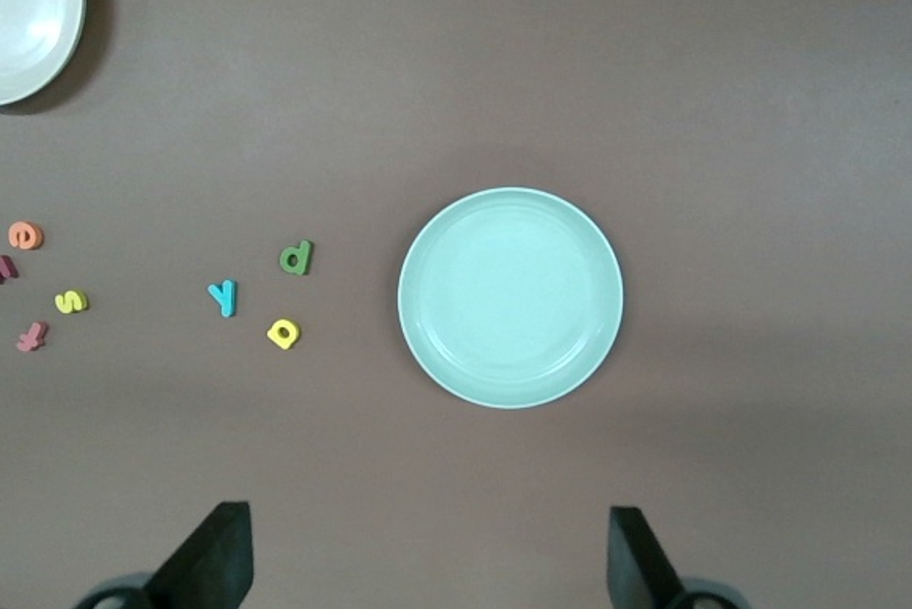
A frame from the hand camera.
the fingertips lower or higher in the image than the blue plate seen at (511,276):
lower
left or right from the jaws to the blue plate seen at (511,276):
right
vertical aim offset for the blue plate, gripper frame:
up: 1.3 in
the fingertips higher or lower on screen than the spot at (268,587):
higher
